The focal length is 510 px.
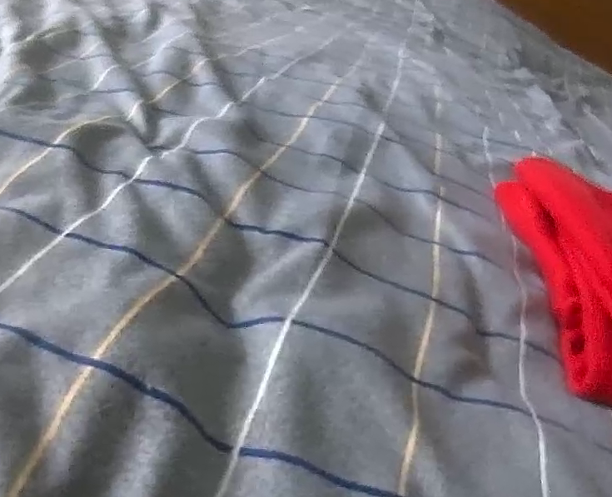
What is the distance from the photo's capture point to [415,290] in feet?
0.679

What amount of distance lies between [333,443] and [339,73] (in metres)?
0.412

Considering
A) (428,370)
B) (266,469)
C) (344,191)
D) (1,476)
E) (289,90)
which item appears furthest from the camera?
(289,90)

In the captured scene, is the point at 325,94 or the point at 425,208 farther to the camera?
the point at 325,94

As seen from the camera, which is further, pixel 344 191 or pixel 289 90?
pixel 289 90

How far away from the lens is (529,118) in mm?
680

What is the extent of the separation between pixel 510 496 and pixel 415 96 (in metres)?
0.431

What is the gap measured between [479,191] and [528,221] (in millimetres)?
53

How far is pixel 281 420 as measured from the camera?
0.135 m

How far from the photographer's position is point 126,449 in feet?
0.373

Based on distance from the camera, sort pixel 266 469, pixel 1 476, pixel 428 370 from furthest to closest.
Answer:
pixel 428 370
pixel 266 469
pixel 1 476

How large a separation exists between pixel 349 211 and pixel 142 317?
0.120 metres

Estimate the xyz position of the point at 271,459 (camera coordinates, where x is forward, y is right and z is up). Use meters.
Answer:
(0.125, -0.009, -0.054)

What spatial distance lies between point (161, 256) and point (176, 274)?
0.010 metres

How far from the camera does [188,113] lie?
298mm

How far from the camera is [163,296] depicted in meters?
0.158

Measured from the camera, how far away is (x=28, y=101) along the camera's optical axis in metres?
0.259

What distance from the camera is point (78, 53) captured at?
0.350m

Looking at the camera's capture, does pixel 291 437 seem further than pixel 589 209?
No

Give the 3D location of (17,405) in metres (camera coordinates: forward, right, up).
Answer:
(0.115, -0.076, -0.037)

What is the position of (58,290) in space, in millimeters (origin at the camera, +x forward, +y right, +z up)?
(150, -78, -10)

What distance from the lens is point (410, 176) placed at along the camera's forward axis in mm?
302

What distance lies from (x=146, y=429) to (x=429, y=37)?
1.181 meters
